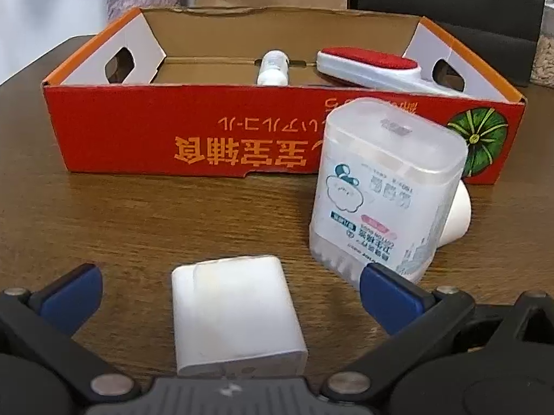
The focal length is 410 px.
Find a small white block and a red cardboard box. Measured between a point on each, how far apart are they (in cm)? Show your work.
Small white block: pixel (235, 317), depth ≈ 15.1 cm
Red cardboard box: pixel (160, 95), depth ≈ 23.7 cm
Offset in the image plane ≈ 11.1 cm
Depth offset = 23.7 − 15.1 = 8.6 cm
Distance = √(offset in the image plane² + depth offset²) = √(11.1² + 8.6²) = 14.0 cm
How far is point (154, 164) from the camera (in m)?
0.272
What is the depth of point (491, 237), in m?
0.218
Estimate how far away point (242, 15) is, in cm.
42.7
